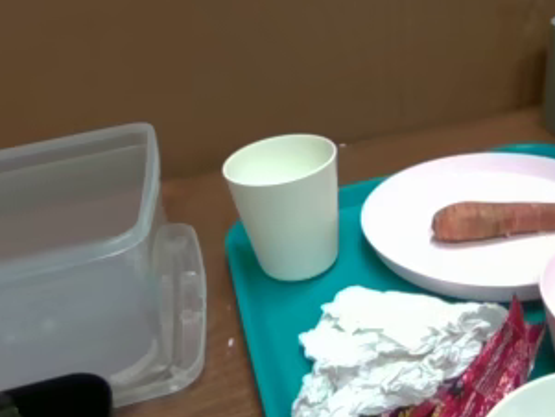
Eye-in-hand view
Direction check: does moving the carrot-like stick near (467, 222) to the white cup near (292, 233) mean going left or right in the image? Left.
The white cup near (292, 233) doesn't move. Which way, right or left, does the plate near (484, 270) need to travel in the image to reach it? Left.
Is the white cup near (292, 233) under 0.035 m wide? No.
